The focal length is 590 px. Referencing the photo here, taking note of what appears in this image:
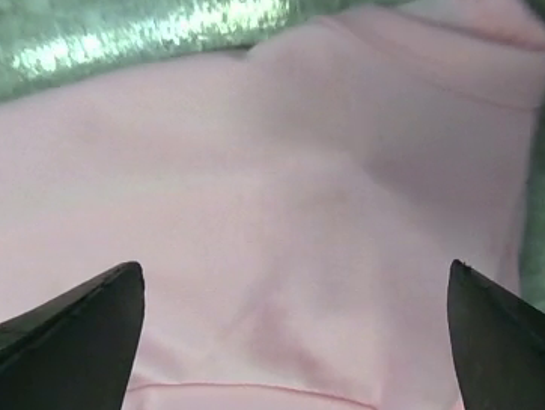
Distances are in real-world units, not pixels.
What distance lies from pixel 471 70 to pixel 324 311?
10.1 centimetres

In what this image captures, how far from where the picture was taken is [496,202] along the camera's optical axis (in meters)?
0.186

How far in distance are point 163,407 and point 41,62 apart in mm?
145

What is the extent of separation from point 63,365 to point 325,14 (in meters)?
0.127

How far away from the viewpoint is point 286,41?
18.7cm

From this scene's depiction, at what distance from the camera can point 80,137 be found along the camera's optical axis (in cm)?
21.7

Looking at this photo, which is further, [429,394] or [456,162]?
[429,394]

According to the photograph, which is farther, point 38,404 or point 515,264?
point 515,264

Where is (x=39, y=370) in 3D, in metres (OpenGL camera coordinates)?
(-0.037, -0.026, -0.097)

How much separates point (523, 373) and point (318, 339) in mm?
137

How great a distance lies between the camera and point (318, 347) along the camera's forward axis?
0.224m

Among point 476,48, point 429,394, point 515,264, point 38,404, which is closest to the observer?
point 38,404

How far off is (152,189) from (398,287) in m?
0.095

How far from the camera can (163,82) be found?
0.202 metres

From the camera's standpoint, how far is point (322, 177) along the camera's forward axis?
20.1 cm

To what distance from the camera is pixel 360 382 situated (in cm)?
22.5

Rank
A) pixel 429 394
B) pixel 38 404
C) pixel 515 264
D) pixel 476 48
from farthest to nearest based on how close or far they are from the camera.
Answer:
pixel 429 394 → pixel 515 264 → pixel 476 48 → pixel 38 404

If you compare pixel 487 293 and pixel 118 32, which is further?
pixel 118 32

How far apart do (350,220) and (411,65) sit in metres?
0.057

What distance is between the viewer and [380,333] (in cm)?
21.6

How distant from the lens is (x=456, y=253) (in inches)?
7.74

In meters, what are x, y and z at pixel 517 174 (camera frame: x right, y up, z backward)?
(0.077, 0.010, -0.180)

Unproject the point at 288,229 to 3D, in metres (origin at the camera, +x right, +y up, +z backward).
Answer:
(0.006, -0.009, -0.210)
